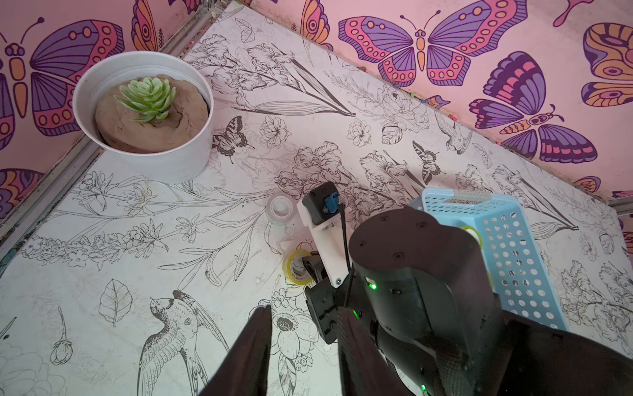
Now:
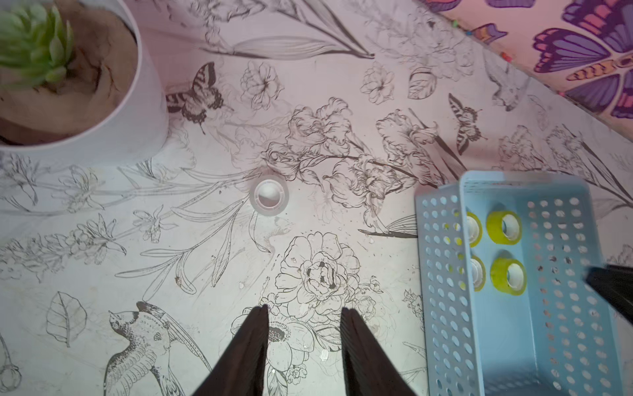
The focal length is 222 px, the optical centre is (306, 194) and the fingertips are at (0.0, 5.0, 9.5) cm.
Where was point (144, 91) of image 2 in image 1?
[209, 128]
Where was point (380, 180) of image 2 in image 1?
[365, 201]
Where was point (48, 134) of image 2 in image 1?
[146, 150]
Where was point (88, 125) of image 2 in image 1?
[171, 147]
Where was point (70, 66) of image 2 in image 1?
[168, 111]
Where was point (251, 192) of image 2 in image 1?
[267, 206]
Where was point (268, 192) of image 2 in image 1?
[279, 206]
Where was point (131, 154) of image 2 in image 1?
[182, 174]
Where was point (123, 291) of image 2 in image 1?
[163, 281]
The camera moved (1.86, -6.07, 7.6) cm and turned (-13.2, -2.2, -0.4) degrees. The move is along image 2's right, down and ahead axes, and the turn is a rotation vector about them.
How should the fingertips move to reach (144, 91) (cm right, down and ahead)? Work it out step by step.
Match in image 1: (209, 128)
Lens distortion: small
Corrected for the turn = (209, 128) rotated by (13.2, 2.2, 0.4) degrees = (210, 68)
Parallax in x = 210 - 144 = 66 px
Pixels from centre = 210 - 306 = -96 px
Depth = (focal length × move right - pixels from centre × move ahead) / parallax = (222 × 1.86 - (-96) × 7.6) / 66 = (412.92 - (-729.6)) / 66 = 1142.52 / 66 = 17.3 cm
Right of the camera ≈ -12.6 cm
Down from the camera ≈ -7.5 cm
Offset = (right, down, depth) - fingertips = (-12.6, -7.5, 17.3) - (0.0, 5.0, 9.5) = (-12.6, -12.5, 7.8) cm
Between the fingers? no
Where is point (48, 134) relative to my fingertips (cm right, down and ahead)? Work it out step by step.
Match in image 1: (146, 150)
Lens distortion: small
Corrected for the turn = (146, 150) rotated by (13.2, 2.2, 0.4) degrees = (148, 94)
Parallax in x = 148 - 48 = 100 px
Pixels from centre = 148 - 306 = -158 px
Depth = (focal length × move right - pixels from centre × move ahead) / parallax = (222 × 1.86 - (-158) × 7.6) / 100 = (412.92 - (-1200.8)) / 100 = 1613.72 / 100 = 16.1 cm
Right of the camera ≈ -18.7 cm
Down from the camera ≈ -4.1 cm
Offset = (right, down, depth) - fingertips = (-18.7, -4.1, 16.1) - (0.0, 5.0, 9.5) = (-18.7, -9.1, 6.6) cm
Between the fingers? no
